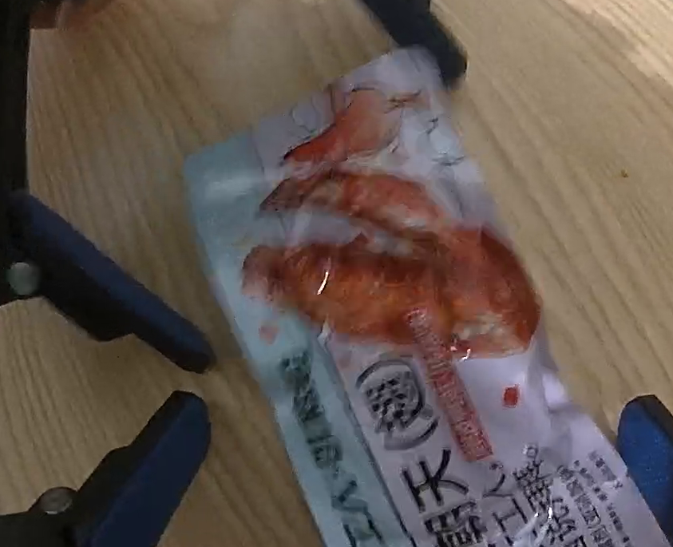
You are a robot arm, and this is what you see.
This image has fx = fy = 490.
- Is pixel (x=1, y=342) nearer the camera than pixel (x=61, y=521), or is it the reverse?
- Pixel (x=61, y=521)
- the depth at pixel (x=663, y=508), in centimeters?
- ~6.7 cm
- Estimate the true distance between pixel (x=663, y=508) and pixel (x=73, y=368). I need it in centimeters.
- ~13.1 cm
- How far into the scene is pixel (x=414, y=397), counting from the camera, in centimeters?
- ~9.2 cm
